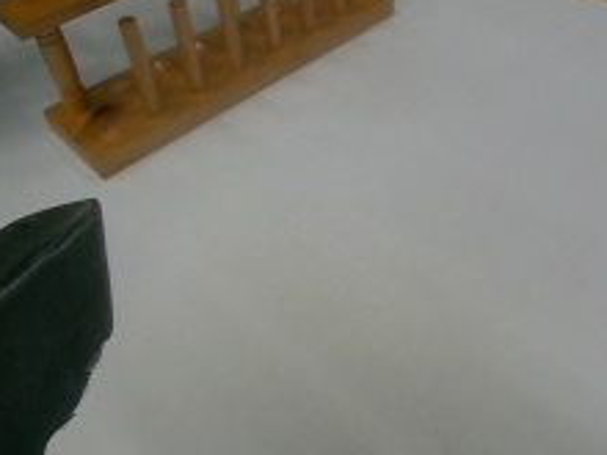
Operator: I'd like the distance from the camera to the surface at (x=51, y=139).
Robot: 36.5cm
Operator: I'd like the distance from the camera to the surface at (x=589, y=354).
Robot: 23.7cm
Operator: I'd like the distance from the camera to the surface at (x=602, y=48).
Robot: 37.8cm
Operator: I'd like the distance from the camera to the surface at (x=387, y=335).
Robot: 25.2cm
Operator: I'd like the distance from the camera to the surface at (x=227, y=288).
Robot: 27.7cm
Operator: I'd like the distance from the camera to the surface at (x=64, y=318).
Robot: 7.8cm
